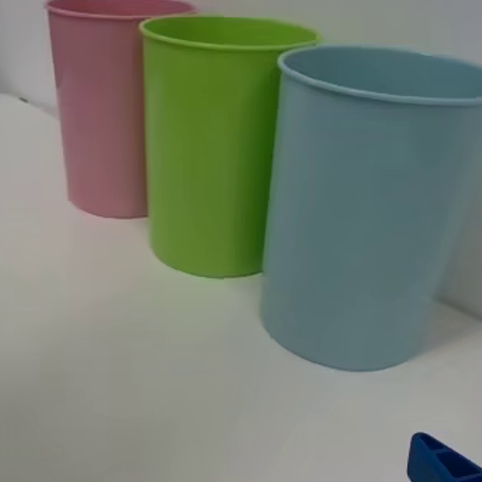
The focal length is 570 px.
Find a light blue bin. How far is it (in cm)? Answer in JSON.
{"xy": [372, 180], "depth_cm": 37.4}
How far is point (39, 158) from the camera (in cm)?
82.6
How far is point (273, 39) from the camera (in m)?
0.562
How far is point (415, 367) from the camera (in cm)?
47.6
